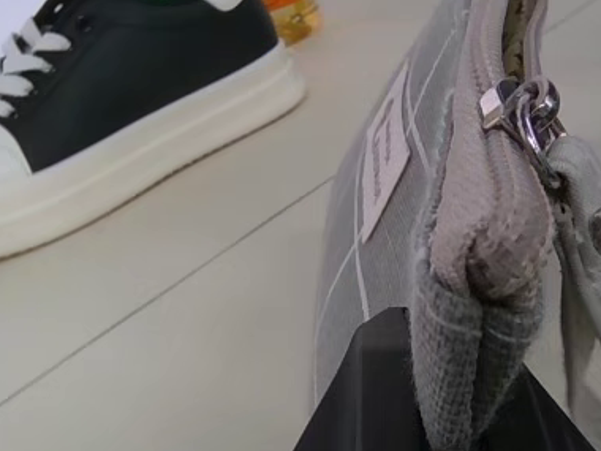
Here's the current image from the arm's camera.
how far away is the surface at 90,249 from the camera in this shot
[A] 12.0 cm
[B] 33.7 cm
[C] 23.9 cm
[D] 16.9 cm
=> [B]
does the surface at 220,252 sit further than 15 cm away from the lens
[A] No
[B] Yes
=> [B]
Depth estimate for the surface at 519,296, please.
[A] 5.8 cm
[B] 8.8 cm
=> [A]
For this image, is the surface at 68,415 less than 9.6 cm away from the camera?
[A] Yes
[B] No
=> [B]
how about the surface at 195,190, is it farther than 90 cm from the camera
[A] Yes
[B] No
=> [B]
How far away does the surface at 446,195 sit from the point where this was shot?
[A] 11.6 cm
[B] 6.6 cm
=> [B]
